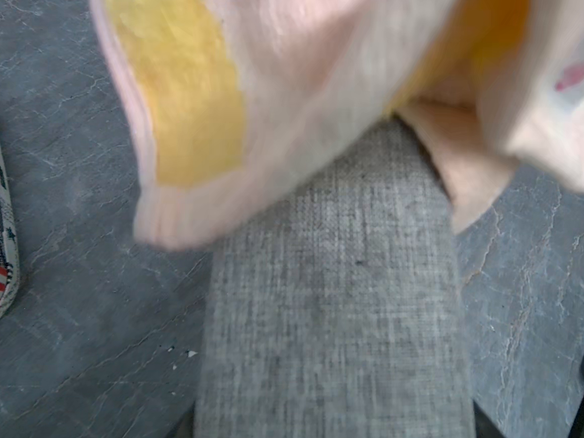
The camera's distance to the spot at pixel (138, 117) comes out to 9.8 centimeters.
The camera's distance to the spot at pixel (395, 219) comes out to 7.4 centimeters.
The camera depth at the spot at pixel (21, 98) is 25.0 centimeters.
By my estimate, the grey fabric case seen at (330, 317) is 7.1 centimeters from the camera.
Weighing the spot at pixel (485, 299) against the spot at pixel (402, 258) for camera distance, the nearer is the spot at pixel (402, 258).
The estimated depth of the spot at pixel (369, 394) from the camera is 6.6 centimeters.
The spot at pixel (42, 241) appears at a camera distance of 20.8 centimeters.
